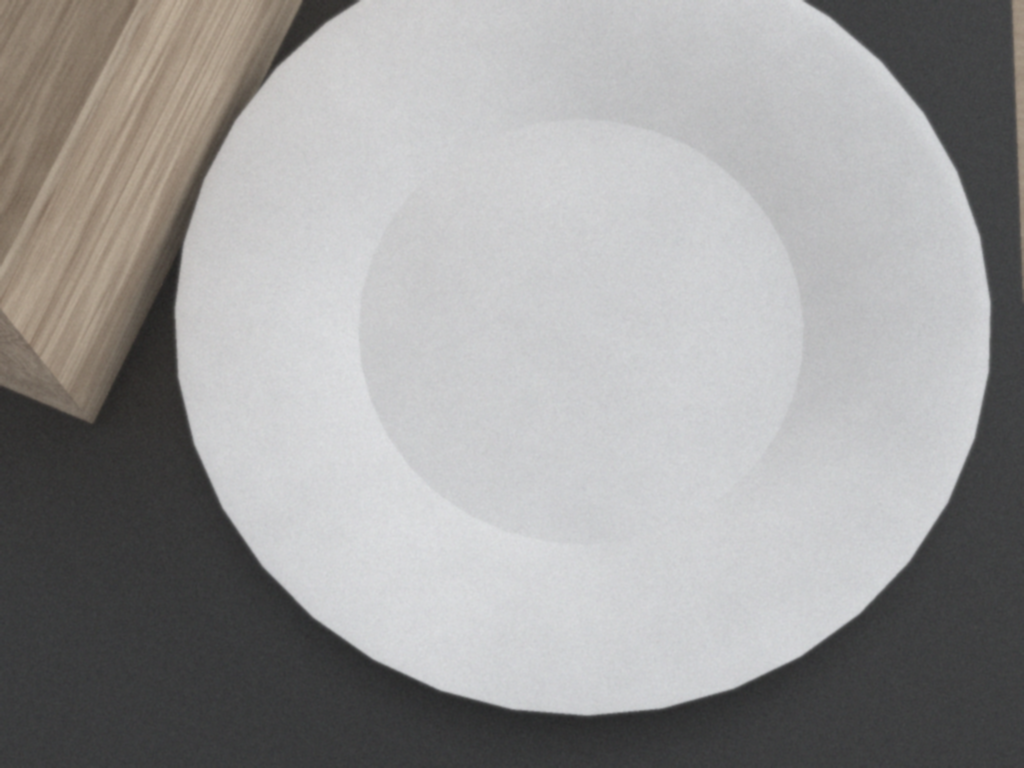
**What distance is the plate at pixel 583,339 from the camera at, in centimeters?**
approx. 43.3cm

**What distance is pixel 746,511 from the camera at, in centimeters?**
approx. 42.0cm

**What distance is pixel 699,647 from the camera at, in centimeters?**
approx. 40.5cm

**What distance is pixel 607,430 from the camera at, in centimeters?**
approx. 42.8cm

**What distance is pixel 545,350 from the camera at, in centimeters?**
approx. 43.3cm

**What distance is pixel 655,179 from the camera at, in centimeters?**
approx. 44.3cm

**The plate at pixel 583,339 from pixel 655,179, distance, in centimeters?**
approx. 3.8cm

